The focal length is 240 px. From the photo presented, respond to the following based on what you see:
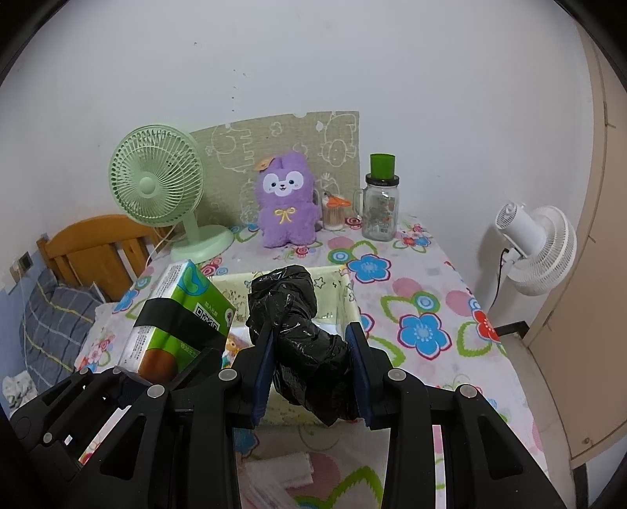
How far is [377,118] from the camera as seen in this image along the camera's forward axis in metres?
0.486

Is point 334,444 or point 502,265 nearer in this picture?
point 334,444

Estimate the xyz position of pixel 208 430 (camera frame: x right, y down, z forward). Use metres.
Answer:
(-0.028, 0.045, 0.051)

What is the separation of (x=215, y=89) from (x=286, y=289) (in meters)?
0.582

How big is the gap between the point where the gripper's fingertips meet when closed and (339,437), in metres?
0.160

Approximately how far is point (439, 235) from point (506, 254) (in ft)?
0.743

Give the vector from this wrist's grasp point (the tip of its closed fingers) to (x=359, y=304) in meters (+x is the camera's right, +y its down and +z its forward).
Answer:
(0.073, 0.019, 0.236)

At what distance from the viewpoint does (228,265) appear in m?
0.485

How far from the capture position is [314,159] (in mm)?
551

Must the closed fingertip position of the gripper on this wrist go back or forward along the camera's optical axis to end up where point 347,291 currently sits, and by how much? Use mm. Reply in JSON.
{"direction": "forward", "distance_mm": 119}

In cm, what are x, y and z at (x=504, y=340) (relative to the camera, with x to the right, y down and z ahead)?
(109.3, 40.5, 99.6)

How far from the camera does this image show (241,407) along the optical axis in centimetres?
6.6

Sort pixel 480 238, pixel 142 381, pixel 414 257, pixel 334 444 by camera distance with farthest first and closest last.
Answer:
pixel 480 238 → pixel 414 257 → pixel 334 444 → pixel 142 381

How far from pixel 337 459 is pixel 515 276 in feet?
2.227

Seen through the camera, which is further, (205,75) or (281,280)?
(205,75)

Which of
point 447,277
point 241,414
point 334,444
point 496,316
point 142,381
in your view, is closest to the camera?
point 241,414

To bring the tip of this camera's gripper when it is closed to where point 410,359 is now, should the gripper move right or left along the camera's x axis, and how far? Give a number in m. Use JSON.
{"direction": "right", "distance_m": 0.125}

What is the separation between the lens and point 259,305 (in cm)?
12.4

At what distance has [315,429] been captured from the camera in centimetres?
21.4

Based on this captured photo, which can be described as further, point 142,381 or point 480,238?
point 480,238

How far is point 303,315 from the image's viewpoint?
0.391 ft

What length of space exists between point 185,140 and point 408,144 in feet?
1.665

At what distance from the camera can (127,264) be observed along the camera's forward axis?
712 millimetres

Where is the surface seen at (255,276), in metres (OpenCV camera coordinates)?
(-0.066, 0.009, 0.282)

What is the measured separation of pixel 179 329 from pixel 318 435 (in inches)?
7.52

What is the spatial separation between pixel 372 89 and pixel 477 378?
606 millimetres

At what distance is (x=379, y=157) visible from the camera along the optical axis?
16.75 inches
